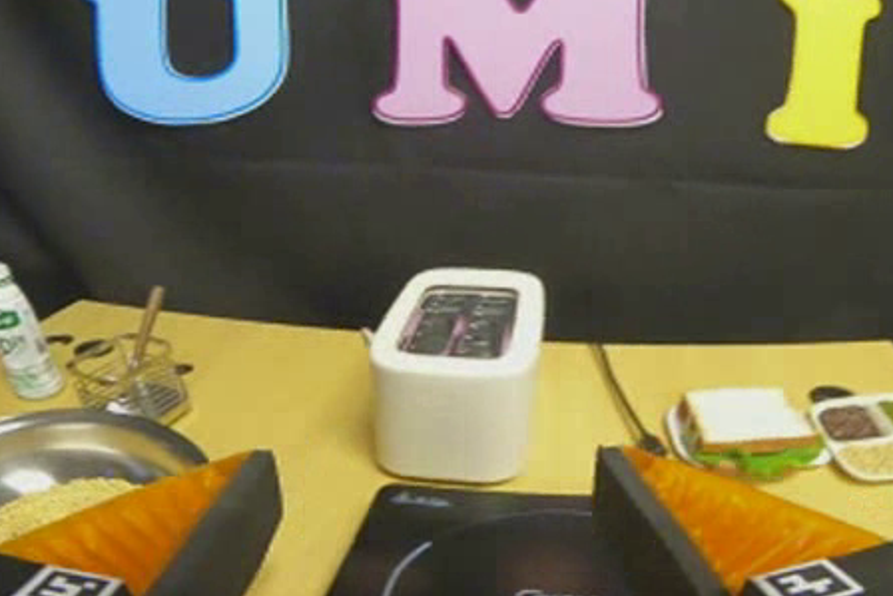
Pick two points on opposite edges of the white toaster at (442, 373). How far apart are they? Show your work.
True span: about 11.4 cm
Edge pixels: (373, 368), (534, 380)
Span in the image = sqrt((534 - 373)^2 + (380 - 368)^2) = 161 px
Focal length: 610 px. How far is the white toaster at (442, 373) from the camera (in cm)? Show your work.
Depth = focal length * true span / span in the image = 610 * 11.4 / 161 = 43.2 cm
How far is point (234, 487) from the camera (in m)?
0.122
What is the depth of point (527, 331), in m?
0.477
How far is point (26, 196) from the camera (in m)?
0.812
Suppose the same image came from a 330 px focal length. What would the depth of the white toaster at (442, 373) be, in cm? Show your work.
Depth = focal length * true span / span in the image = 330 * 11.4 / 161 = 23.4 cm
